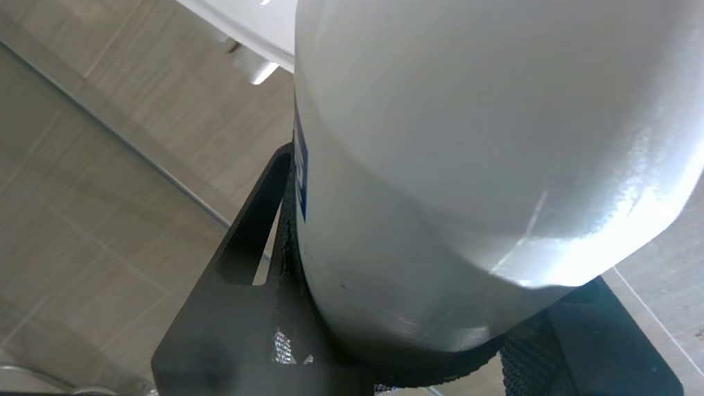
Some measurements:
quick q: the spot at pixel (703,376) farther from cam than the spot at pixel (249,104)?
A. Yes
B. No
A
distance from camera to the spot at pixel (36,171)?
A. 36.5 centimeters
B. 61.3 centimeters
B
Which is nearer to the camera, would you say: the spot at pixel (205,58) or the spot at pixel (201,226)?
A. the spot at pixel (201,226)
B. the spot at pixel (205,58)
B
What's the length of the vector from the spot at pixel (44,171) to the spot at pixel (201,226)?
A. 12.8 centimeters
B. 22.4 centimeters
B
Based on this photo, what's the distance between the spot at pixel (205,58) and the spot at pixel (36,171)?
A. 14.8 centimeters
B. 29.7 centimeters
B
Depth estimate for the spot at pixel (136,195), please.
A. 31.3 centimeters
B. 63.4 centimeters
B
